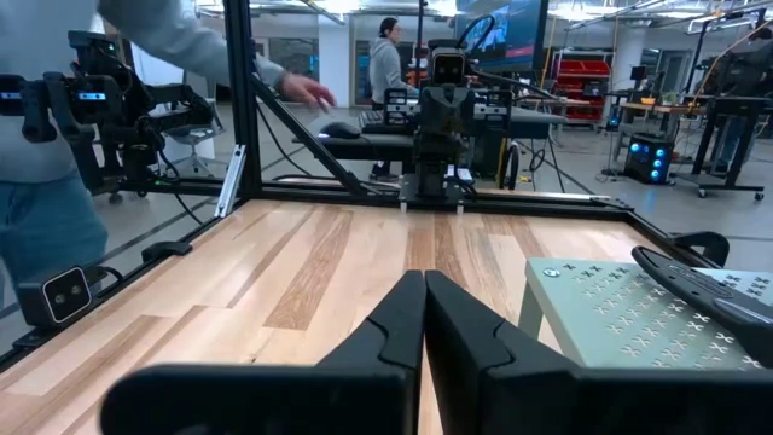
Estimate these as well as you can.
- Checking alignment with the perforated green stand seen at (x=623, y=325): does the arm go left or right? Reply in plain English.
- To grasp the perforated green stand, the jaws have to slide right.
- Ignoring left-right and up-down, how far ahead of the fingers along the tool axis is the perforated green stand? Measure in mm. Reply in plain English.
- Looking down the gripper's axis, the fingertips are behind the perforated green stand by 60mm.
